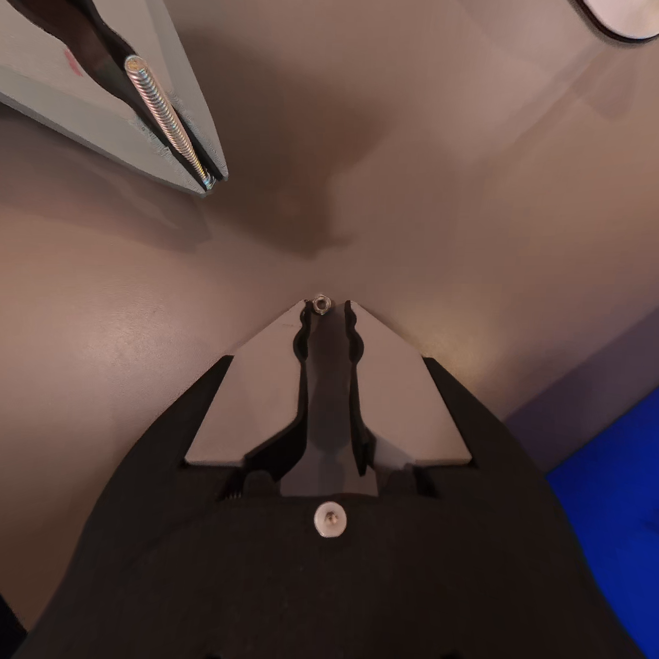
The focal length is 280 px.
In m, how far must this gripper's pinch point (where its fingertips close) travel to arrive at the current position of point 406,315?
0.04

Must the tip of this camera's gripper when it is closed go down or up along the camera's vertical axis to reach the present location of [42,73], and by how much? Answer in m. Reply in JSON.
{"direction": "up", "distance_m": 0.054}

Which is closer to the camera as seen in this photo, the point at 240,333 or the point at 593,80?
the point at 240,333

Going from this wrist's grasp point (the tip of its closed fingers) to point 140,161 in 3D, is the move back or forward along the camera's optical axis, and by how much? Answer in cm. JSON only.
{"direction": "back", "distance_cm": 6.3}

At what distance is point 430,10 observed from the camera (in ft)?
0.59

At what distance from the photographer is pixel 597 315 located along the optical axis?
0.536 feet

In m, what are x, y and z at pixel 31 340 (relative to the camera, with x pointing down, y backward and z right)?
(0.006, -0.146, -0.157)

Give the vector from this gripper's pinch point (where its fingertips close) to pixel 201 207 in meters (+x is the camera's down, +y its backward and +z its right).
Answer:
(-0.056, -0.006, -0.073)

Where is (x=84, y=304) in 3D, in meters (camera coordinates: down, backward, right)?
(-0.014, -0.149, -0.132)

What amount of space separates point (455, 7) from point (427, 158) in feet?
0.36

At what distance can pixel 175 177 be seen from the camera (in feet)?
0.31

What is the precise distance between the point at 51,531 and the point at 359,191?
0.788ft

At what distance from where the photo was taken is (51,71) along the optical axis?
7.4cm

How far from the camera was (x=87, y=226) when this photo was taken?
0.15 m

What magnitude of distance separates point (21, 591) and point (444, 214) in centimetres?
29.3

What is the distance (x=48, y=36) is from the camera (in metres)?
0.07

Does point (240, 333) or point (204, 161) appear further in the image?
point (240, 333)

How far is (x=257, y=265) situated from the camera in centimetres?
15.7

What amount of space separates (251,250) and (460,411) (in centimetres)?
13.3

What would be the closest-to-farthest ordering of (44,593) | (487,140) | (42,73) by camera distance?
(42,73) < (44,593) < (487,140)

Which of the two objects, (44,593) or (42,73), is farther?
(44,593)

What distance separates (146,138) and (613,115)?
270 millimetres

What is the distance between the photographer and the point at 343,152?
16.7cm

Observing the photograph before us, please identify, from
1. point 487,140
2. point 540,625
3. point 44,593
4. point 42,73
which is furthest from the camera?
point 487,140

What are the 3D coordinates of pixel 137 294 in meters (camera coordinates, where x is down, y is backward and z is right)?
(-0.019, -0.151, -0.105)

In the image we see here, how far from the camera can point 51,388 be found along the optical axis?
144 mm

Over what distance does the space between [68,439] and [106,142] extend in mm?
142
